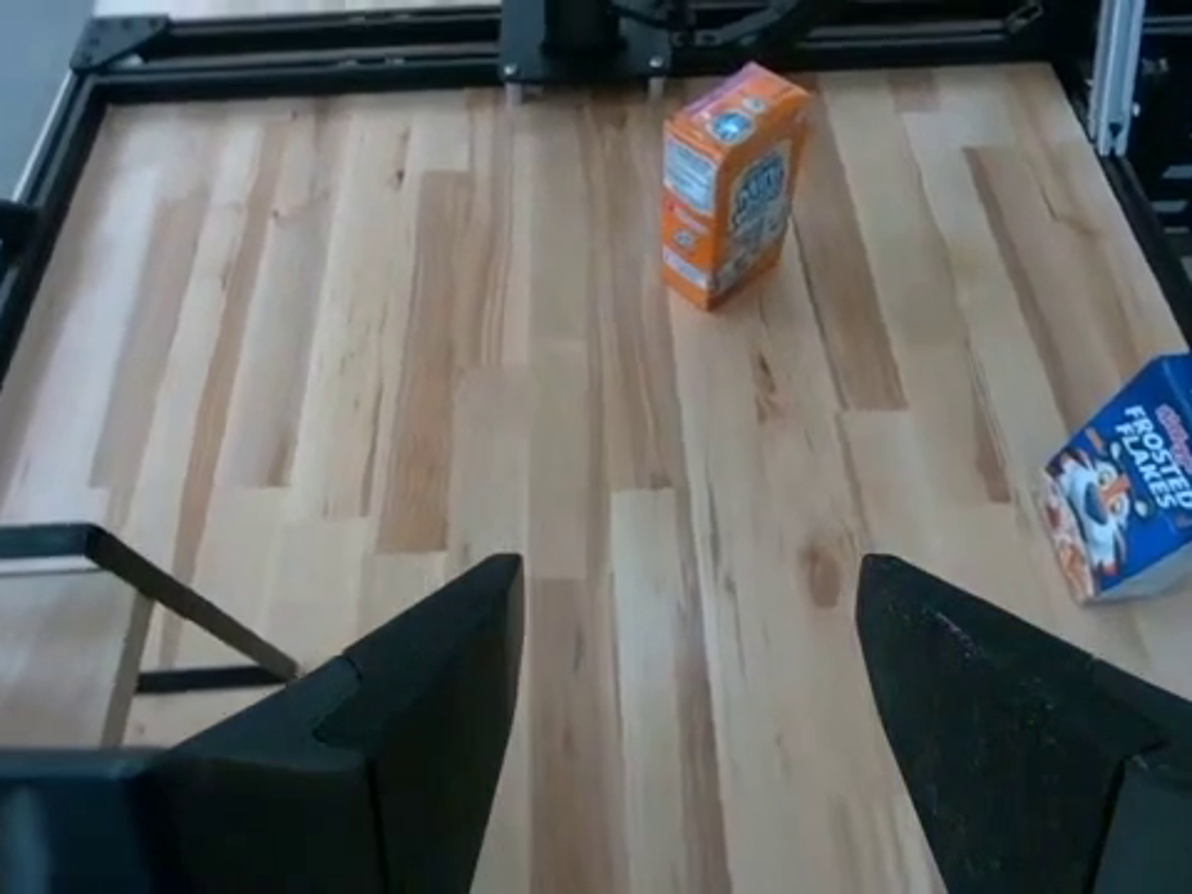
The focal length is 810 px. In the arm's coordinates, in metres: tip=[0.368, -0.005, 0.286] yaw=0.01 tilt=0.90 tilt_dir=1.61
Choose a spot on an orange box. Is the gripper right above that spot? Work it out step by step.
Orange box: at (736, 137)
Where the gripper would land: (677, 841)
Gap right in the image ≈ 0.038 m
Gap up in the image ≈ 0.308 m
Image right, in the arm's axes = (cos(yaw), sin(yaw)) = (cos(0.01), sin(0.01)) = (1.000, 0.010)
Image up, in the arm's axes = (-sin(yaw), cos(yaw)) = (-0.010, 1.000)
Move = gap right * image right + gap up * image up = 0.038 * (1.000, 0.010) + 0.308 * (-0.010, 1.000) = (0.035, 0.308) m
Target = tip + move = (0.368, -0.005) + (0.035, 0.308) = (0.403, 0.303) m
Distance to move = sqrt(0.035^2 + 0.308^2) = 0.310 m
Lined up (within 0.02 m)? 0.310 >= 0.02, so no
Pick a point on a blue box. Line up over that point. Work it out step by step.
Blue box: at (1183, 473)
Where the gripper would land: (677, 841)
Gap right in the image ≈ 0.213 m
Gap up in the image ≈ 0.126 m
Image right, in the arm's axes = (cos(yaw), sin(yaw)) = (cos(0.01), sin(0.01)) = (1.000, 0.010)
Image up, in the arm's axes = (-sin(yaw), cos(yaw)) = (-0.010, 1.000)
Move = gap right * image right + gap up * image up = 0.213 * (1.000, 0.010) + 0.126 * (-0.010, 1.000) = (0.212, 0.128) m
Target = tip + move = (0.368, -0.005) + (0.212, 0.128) = (0.580, 0.123) m
Distance to move = sqrt(0.212^2 + 0.128^2) = 0.248 m
Lined up already (within 0.02 m)? 0.248 >= 0.02, so no
